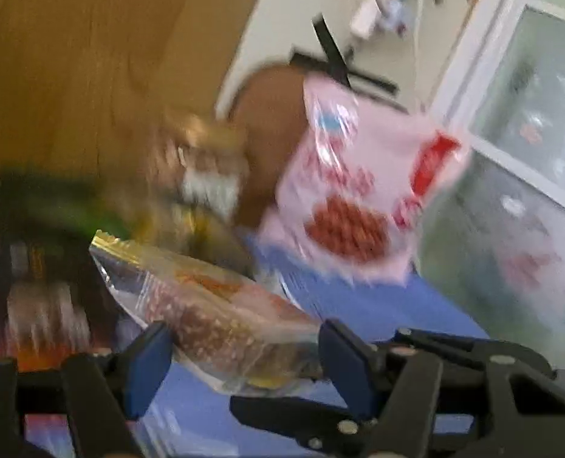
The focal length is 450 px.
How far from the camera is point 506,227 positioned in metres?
0.670

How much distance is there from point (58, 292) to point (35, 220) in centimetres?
5.7

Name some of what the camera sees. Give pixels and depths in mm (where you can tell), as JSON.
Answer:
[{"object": "pink snack bag", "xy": [356, 204], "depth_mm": 555}, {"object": "round brown cake", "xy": [226, 312]}, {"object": "nut jar", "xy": [202, 167], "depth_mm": 432}, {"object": "black box", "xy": [29, 258], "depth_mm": 250}]

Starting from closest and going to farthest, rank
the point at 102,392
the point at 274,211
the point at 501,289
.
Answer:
the point at 102,392 → the point at 274,211 → the point at 501,289

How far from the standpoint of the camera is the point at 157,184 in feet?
1.424

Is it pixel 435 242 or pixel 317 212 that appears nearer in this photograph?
pixel 317 212

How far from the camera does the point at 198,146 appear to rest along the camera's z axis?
1.403ft

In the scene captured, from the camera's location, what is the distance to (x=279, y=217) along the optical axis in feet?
1.988

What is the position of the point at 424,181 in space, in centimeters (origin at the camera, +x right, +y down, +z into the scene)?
(18.3, -6.1, 56.2)

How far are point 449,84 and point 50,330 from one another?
27.86 inches

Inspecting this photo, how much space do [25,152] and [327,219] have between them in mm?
365

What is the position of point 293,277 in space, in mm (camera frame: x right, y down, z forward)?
(13, 56, 520)

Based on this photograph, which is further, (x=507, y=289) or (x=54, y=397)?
(x=507, y=289)

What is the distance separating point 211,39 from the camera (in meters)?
0.454

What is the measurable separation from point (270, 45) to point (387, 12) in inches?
5.83

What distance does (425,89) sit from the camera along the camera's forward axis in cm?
72.5

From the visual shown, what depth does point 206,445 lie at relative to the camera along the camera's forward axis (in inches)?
10.65

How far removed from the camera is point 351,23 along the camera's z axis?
0.546 metres
